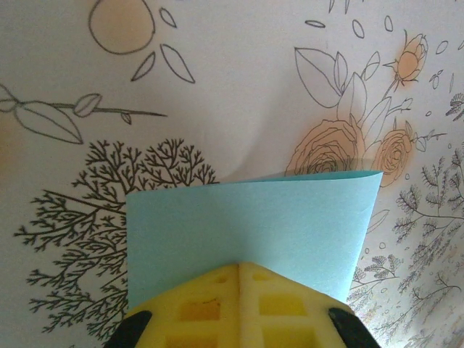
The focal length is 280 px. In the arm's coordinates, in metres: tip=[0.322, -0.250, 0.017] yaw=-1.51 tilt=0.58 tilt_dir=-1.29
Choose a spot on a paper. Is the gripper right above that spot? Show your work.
Paper: at (254, 218)
Going straight down, the gripper lands at: (237, 275)
Offset right in the picture ~ 0.005 m
Offset up in the picture ~ 0.021 m
Picture right, in the arm's axes = (cos(yaw), sin(yaw)) = (cos(-1.51), sin(-1.51)) = (0.061, -0.998)
Picture up, in the arm's axes = (-sin(yaw), cos(yaw)) = (0.998, 0.061)
Move = offset right * picture right + offset up * picture up = 0.005 * (0.061, -0.998) + 0.021 * (0.998, 0.061) = (0.021, -0.004) m
New position = tip + move = (0.322, -0.250) + (0.021, -0.004) = (0.343, -0.254) m
Length of the move = sqrt(0.021**2 + (-0.004)**2) = 0.021 m
Lined up (within 0.02 m)? 0.021 >= 0.02, so no
